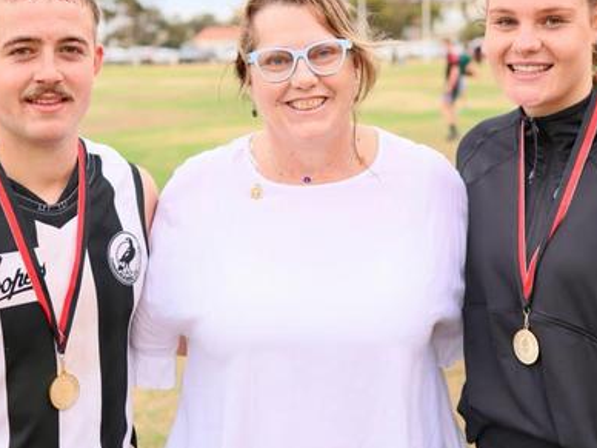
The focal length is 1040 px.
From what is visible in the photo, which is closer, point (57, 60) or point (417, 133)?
point (57, 60)

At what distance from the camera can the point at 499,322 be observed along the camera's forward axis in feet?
9.26

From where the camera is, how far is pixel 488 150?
121 inches

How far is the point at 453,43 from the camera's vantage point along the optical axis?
77.3 feet

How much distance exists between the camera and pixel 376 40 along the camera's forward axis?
319 cm

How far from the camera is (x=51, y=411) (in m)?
2.76

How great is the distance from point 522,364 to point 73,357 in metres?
1.20

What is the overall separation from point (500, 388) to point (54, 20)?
5.08 feet

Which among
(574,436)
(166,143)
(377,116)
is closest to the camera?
(574,436)

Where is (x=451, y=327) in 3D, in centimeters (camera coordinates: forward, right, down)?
(306, 45, 30)

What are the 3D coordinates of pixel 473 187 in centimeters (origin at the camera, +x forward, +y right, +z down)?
(305, 51, -11)

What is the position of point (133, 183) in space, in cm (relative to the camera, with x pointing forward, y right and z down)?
(315, -50, -12)

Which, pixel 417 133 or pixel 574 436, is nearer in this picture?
pixel 574 436

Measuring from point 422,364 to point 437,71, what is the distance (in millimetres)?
55044

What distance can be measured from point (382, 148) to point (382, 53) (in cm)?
28

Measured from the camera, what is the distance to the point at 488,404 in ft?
9.43

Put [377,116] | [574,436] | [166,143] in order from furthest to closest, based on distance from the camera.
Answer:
[377,116] > [166,143] > [574,436]

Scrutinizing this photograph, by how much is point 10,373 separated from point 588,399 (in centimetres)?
149

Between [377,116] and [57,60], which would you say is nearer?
[57,60]

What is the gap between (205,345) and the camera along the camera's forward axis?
2930 millimetres

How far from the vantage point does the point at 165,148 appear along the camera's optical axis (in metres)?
18.5

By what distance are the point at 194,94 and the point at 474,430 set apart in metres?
35.1

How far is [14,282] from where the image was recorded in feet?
8.82
